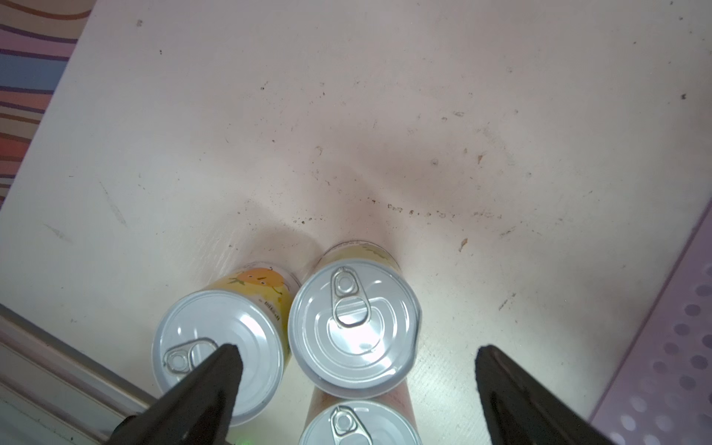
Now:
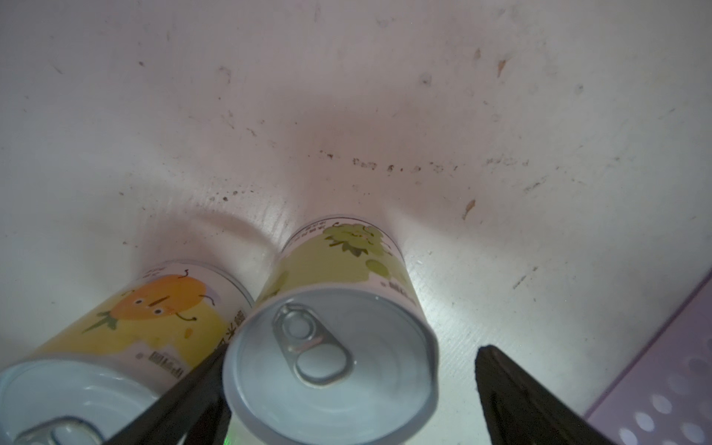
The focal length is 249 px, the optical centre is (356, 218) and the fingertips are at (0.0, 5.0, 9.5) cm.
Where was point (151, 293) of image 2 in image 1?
[256, 273]
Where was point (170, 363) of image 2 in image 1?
[273, 310]
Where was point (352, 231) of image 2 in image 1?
[377, 249]
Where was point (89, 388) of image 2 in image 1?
[233, 314]
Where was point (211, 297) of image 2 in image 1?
[287, 285]
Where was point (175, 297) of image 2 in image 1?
[269, 278]
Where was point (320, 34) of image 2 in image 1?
[375, 134]
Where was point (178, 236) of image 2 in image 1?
[267, 244]
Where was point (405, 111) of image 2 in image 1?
[422, 178]
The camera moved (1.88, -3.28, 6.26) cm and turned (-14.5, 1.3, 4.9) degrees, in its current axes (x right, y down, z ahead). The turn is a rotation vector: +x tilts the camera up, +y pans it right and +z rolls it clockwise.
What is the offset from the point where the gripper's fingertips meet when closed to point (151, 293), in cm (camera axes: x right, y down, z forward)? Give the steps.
In image 1: (256, 273)
Lens distortion: small
Without the rotation = (256, 273) rotated by (14.5, -1.3, -4.9) degrees = (255, 218)
Shift in x = 255 − 151 = 104 px
Pixels from centre = 255 − 356 = -101 px
Depth = (focal length × move right − pixels from centre × move ahead) ÷ shift = (249 × 1.88 − (-101) × 6.26) ÷ 104 = (468.12 − (-632.26)) ÷ 104 = 1100.38 ÷ 104 = 10.6 cm
Right of the camera ≈ -8.7 cm
Down from the camera ≈ 3.0 cm
Offset = (right, down, depth) − fingertips = (-8.7, 3.0, 10.6) − (0.0, 5.0, 9.5) = (-8.7, -2.0, 1.1) cm
Would closing now pinch that exact spot? no
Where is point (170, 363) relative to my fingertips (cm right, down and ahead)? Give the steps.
In image 1: (273, 310)
Lens distortion: small
Without the rotation = (273, 310) rotated by (14.5, -1.3, -4.9) degrees = (277, 250)
Shift in y = 250 − 363 = -113 px
Pixels from centre = 250 − 218 = 32 px
Depth = (focal length × move down − pixels from centre × move ahead) ÷ shift = (249 × (-3.28) − 32 × 6.26) ÷ (-113) = (-816.72 − 200.32) ÷ (-113) = -1017.04 ÷ (-113) = 9.0 cm
Right of the camera ≈ -6.8 cm
Down from the camera ≈ 4.9 cm
Offset = (right, down, depth) − fingertips = (-6.8, 4.9, 9.0) − (0.0, 5.0, 9.5) = (-6.8, -0.1, -0.5) cm
Would closing now pinch that exact spot? no
